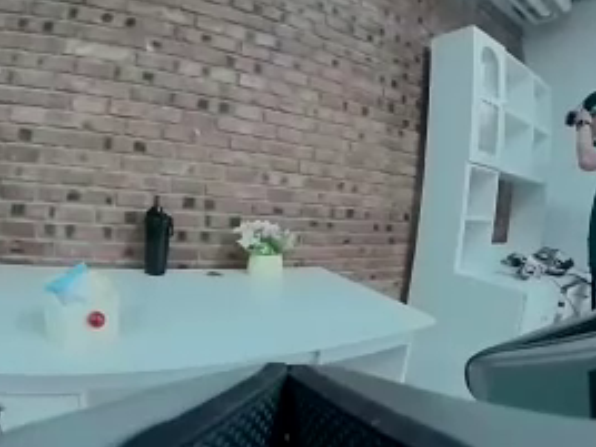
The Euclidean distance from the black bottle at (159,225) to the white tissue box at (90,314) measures 47 centimetres.
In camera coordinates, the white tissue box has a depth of 51 centimetres.
